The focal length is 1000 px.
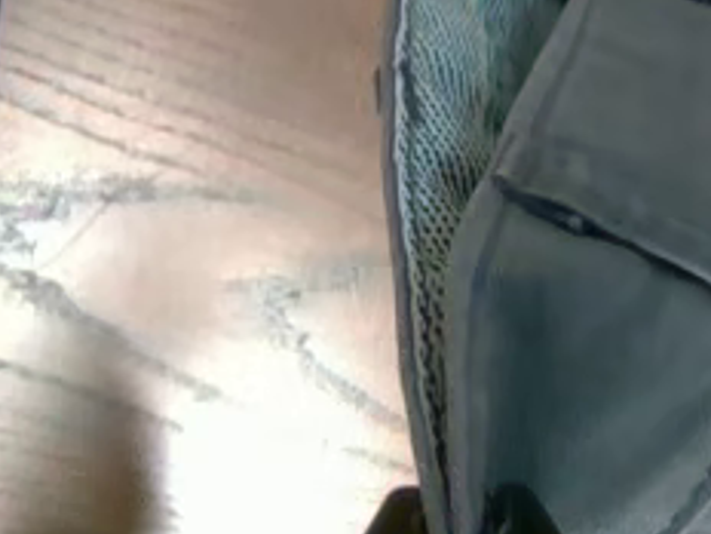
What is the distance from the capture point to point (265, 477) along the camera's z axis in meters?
0.35

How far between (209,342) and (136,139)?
0.232 feet

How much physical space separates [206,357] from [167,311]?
21 mm

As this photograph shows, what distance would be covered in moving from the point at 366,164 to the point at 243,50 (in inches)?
2.04

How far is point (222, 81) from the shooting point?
0.30 m

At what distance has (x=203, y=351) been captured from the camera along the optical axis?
1.099ft

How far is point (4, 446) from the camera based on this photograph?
1.115ft

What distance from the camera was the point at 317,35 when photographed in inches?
11.84

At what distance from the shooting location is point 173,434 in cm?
34.5

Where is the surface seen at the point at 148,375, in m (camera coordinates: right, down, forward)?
(-0.066, 0.034, 0.336)

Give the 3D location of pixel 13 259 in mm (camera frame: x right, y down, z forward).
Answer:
(-103, -3, 317)

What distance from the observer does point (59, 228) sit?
1.035ft

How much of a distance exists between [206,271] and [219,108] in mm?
53

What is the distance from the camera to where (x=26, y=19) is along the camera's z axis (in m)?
0.29

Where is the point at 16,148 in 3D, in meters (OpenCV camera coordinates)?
(-0.099, -0.036, 0.305)

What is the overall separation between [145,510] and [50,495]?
3.1 centimetres

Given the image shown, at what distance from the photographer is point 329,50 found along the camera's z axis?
0.30 meters
